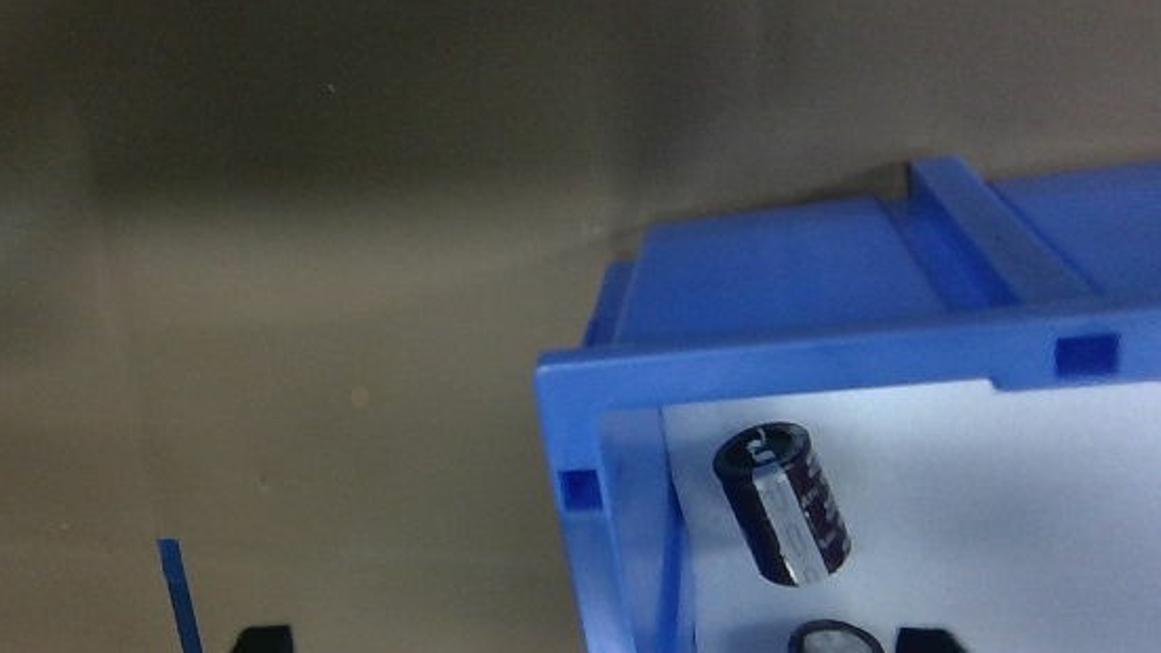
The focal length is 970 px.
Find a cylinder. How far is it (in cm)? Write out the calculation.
Location: (770, 472)
Edges: (752, 429), (813, 581)
Apparent span = sqrt((813 - 752)^2 + (581 - 429)^2) = 164 px
Physical span: about 4.8 cm
Distance from the camera = focal length * physical span / apparent span = 970 * 4.8 / 164 = 28.4 cm
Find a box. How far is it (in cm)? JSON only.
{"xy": [1008, 287], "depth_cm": 19.5}
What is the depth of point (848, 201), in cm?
30.3
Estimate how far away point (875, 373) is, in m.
0.184
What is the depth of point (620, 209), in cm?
32.1
